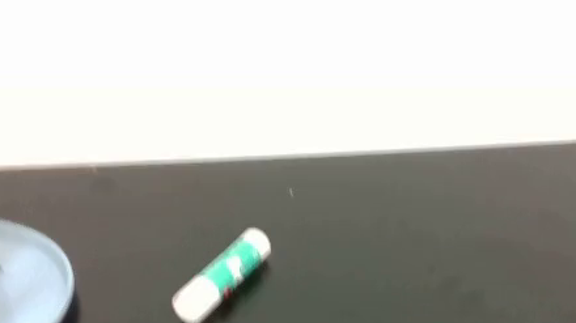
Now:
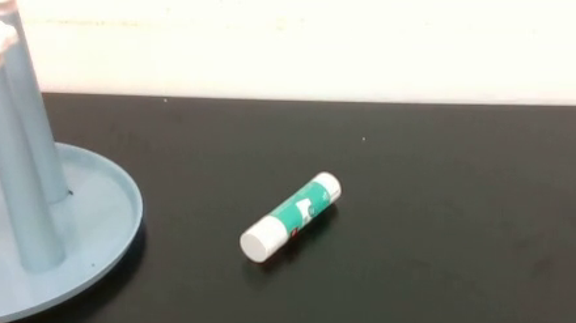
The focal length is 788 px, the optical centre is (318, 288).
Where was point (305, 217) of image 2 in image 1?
[237, 277]
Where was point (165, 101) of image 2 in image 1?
[93, 167]
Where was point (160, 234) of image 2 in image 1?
[93, 301]
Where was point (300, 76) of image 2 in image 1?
[225, 134]
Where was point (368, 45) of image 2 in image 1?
[288, 101]
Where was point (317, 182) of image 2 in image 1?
[246, 240]
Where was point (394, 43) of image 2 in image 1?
[313, 98]
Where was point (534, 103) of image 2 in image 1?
[452, 147]
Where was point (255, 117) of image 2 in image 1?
[183, 177]
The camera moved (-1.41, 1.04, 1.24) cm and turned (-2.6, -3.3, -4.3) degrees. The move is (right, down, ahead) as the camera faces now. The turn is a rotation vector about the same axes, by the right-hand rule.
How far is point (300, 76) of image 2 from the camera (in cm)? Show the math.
In image 1: (225, 134)
Lens distortion: small
With the camera's turn undone = (225, 134) rotated by (2.6, 3.3, 4.3) degrees = (283, 92)
Shift in x = 283 - 300 = -17 px
Pixels from centre = 283 - 318 = -35 px
Depth = (focal length * move right - pixels from centre * move ahead) / shift = (788 * (-1.41) - (-35) * 1.24) / (-17) = (-1111.08 - (-43.4)) / (-17) = -1067.68 / (-17) = 62.8 cm
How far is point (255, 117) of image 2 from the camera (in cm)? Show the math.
In image 1: (183, 177)
Lens distortion: small
With the camera's turn undone = (183, 177) rotated by (2.6, 3.3, 4.3) degrees = (238, 133)
Shift in x = 238 - 255 = -17 px
Pixels from centre = 238 - 318 = -80 px
Depth = (focal length * move right - pixels from centre * move ahead) / shift = (788 * (-1.41) - (-80) * 1.24) / (-17) = (-1111.08 - (-99.2)) / (-17) = -1011.88 / (-17) = 59.5 cm
